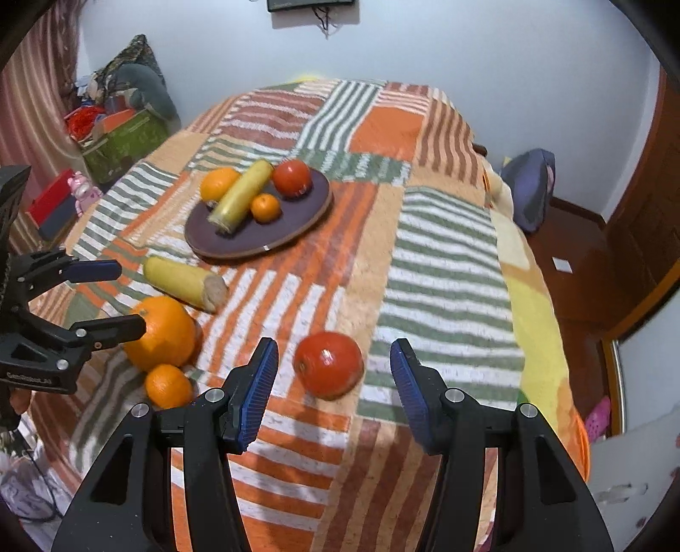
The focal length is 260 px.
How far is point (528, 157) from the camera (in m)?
0.915
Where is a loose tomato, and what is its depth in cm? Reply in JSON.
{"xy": [330, 364], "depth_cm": 15.3}
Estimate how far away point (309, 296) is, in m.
0.221
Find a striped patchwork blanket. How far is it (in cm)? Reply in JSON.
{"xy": [446, 263], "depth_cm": 24.4}
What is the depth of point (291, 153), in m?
0.434
